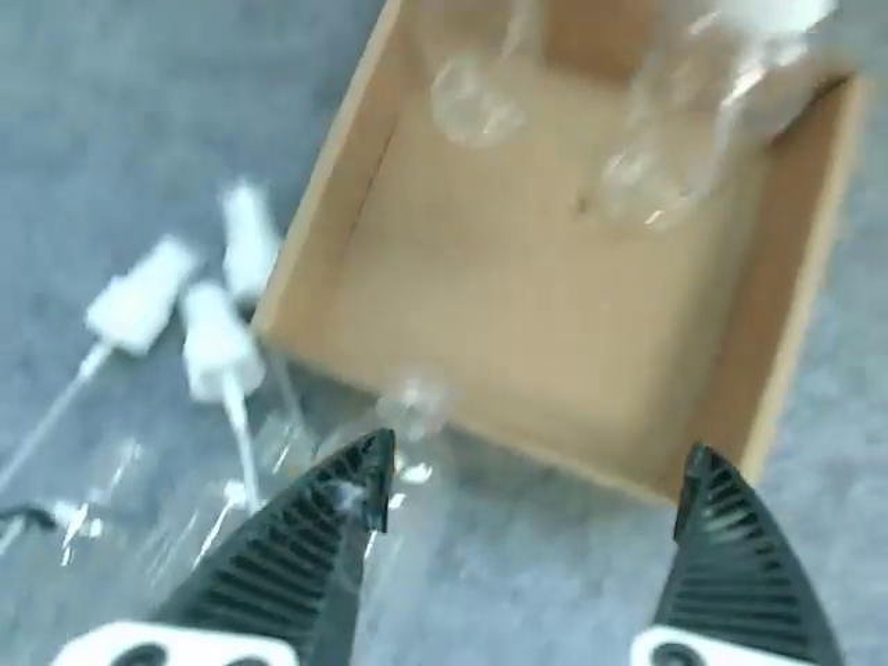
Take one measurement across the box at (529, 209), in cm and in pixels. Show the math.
True size ≈ 15.4 cm
Edge pixels: (328, 139), (810, 308)
Apparent size = sqrt((810 - 328)^2 + (308 - 139)^2) = 511 px
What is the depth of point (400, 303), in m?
0.227
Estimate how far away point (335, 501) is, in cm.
9.7
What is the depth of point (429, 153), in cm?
23.6
